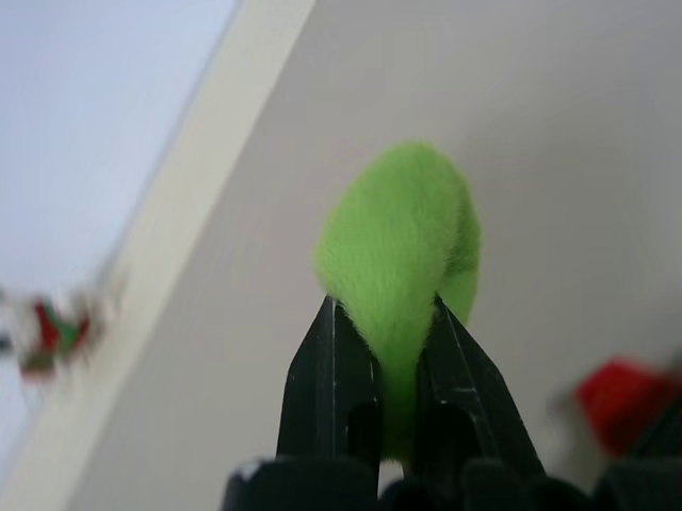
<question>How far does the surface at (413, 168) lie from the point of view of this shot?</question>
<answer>0.082 m</answer>
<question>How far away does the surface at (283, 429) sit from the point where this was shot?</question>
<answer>0.061 m</answer>
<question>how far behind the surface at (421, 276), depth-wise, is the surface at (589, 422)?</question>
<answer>0.047 m</answer>
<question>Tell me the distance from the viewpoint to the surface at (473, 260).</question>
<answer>0.107 m</answer>
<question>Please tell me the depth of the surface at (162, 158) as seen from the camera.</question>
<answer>0.493 m</answer>
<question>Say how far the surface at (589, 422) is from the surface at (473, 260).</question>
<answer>0.061 m</answer>
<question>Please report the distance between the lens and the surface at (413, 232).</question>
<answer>0.074 m</answer>
